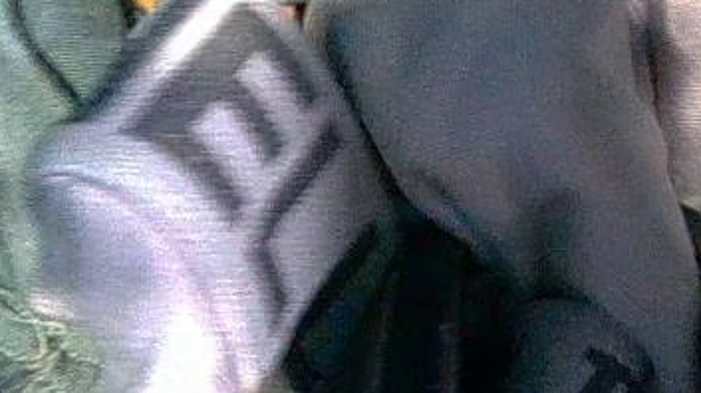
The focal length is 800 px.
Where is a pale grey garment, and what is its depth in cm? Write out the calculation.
Location: (213, 189)
Edge pixels: (62, 303), (344, 272)
Apparent size = √((344 − 62)² + (303 − 272)²) = 284 px
True size ≈ 2.9 cm
Distance = focal length × true size / apparent size = 800 × 2.9 / 284 = 8.2 cm
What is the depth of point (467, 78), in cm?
9.6
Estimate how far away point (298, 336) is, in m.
0.085
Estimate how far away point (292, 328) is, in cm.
8.5
